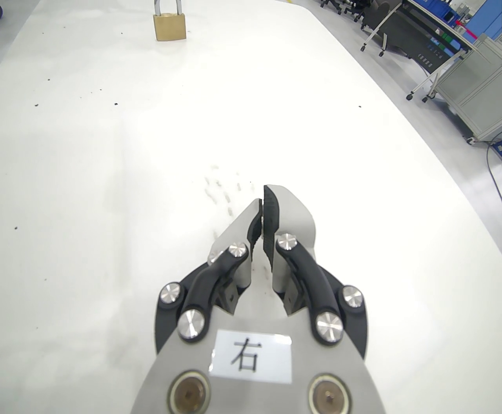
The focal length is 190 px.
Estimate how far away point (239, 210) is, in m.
0.17
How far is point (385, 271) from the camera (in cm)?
17.4
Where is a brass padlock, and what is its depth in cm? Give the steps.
Position in the image: (170, 25)
Edges: (153, 21), (185, 18)
Size in the image = sqrt((185 - 153)^2 + (21 - 18)^2) = 32 px
Physical size: about 4.6 cm
Depth = focal length * physical size / size in the image = 190 * 4.6 / 32 = 27.3 cm
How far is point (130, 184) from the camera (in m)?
0.16
